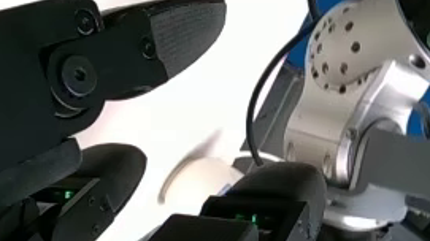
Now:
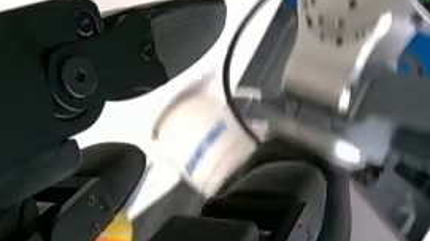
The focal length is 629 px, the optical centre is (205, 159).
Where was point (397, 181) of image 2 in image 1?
[406, 235]
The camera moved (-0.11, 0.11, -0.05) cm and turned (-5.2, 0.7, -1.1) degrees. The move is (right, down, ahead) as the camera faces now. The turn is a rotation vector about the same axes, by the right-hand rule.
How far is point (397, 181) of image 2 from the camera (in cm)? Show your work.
Match in image 1: (406, 235)
Lens distortion: small
Without the rotation = (406, 235) rotated by (5.2, -0.7, 1.1) degrees = (395, 181)
Disparity in x = 395 - 397 = -2 px, too small to triangulate
Depth ≈ 429.2 cm
